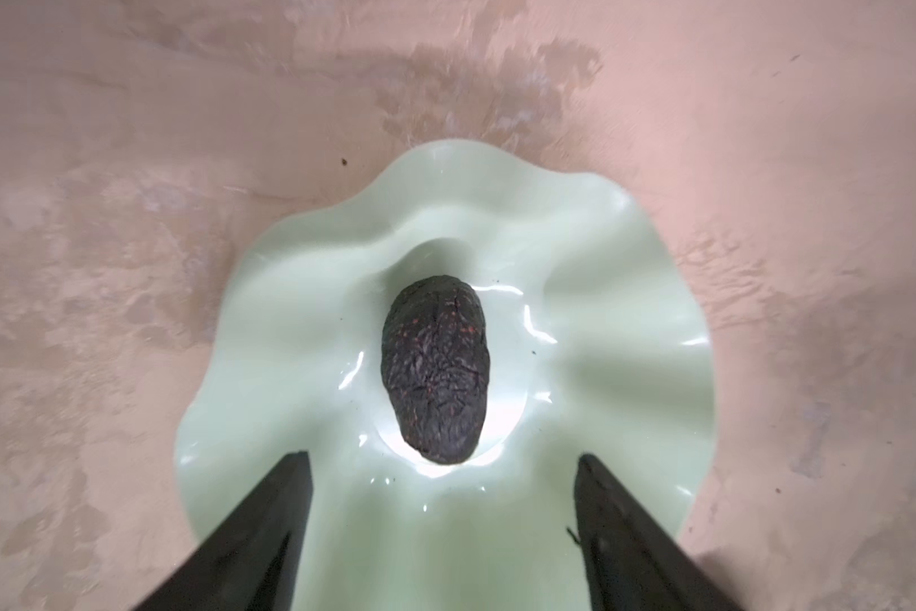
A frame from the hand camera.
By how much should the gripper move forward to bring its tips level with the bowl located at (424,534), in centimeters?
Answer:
6.1
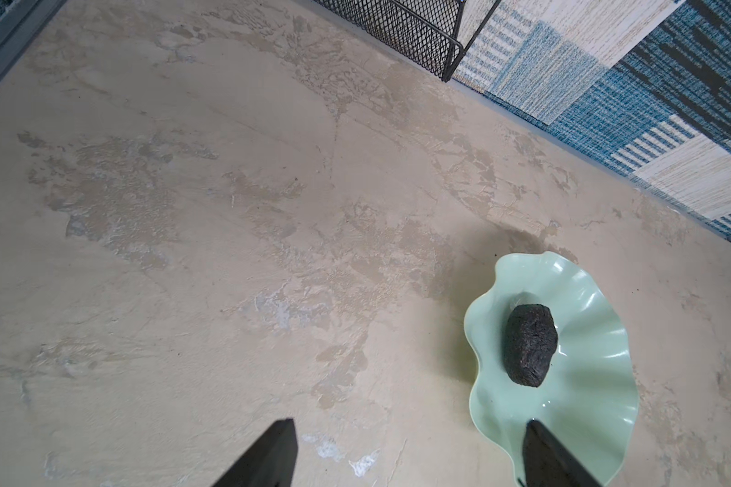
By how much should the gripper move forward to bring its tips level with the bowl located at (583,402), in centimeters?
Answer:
18.9
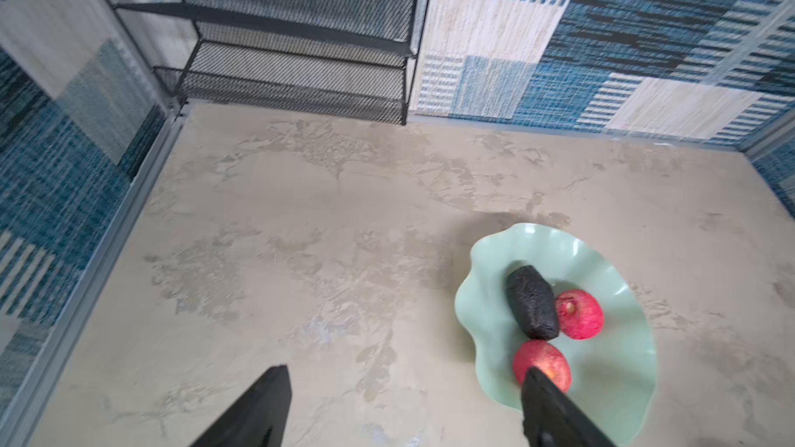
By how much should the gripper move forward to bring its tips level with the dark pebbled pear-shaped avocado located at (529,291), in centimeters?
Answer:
21.8
